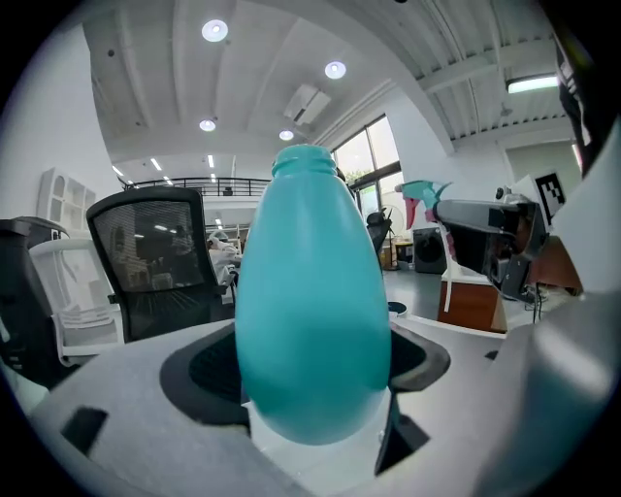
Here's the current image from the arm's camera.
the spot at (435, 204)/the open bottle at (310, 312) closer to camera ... the open bottle at (310, 312)
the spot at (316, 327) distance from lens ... 6.0 cm
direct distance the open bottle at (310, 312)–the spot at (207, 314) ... 58.7 cm
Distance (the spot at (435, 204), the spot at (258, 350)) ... 21.4 cm
